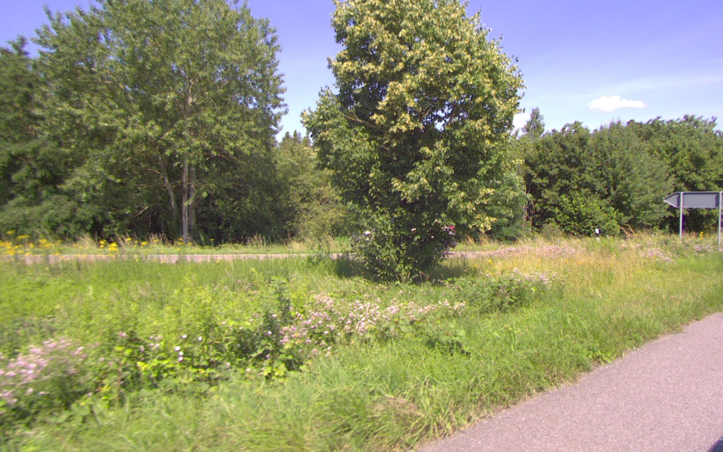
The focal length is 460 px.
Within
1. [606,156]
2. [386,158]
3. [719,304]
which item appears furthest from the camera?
[606,156]

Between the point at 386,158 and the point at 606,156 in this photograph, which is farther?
the point at 606,156

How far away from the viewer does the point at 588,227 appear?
32569 mm

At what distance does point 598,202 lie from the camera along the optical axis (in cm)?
3312

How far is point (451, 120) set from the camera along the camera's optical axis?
1063 centimetres

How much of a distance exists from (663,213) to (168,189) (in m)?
34.6

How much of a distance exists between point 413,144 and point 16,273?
1077cm

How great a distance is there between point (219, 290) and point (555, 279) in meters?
6.45

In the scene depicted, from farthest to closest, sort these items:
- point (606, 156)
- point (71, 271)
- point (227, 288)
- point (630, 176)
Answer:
point (606, 156)
point (630, 176)
point (71, 271)
point (227, 288)

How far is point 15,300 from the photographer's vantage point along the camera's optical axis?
970 centimetres

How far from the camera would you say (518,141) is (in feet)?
139

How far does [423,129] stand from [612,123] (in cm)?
3303

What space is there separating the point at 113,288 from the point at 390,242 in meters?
5.84

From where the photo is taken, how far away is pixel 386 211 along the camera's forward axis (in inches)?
385

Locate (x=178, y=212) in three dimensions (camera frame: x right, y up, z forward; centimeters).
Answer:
(-1117, 84, 2817)

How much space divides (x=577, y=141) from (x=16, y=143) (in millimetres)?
38440

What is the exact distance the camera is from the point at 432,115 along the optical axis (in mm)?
10844

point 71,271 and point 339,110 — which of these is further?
point 71,271

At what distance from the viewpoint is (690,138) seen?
45.3 meters

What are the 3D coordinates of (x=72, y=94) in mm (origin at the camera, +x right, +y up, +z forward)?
(-14406, 6325, 22895)

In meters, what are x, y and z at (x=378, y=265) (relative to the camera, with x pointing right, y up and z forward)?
(0.36, -0.79, 9.83)

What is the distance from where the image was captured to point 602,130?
3673 centimetres

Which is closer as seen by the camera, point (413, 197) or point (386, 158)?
point (413, 197)
